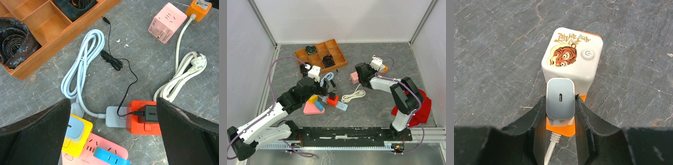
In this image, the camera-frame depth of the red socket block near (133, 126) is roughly 25.6 centimetres.
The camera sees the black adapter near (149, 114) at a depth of 21.4 centimetres.
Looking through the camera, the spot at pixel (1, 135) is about 6.5 centimetres away.
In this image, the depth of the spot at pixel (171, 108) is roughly 11.0 centimetres.
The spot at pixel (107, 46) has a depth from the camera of 38.3 centimetres.
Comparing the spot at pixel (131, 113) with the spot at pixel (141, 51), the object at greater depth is the spot at pixel (141, 51).
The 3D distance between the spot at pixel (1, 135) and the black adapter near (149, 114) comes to 18.4 centimetres.
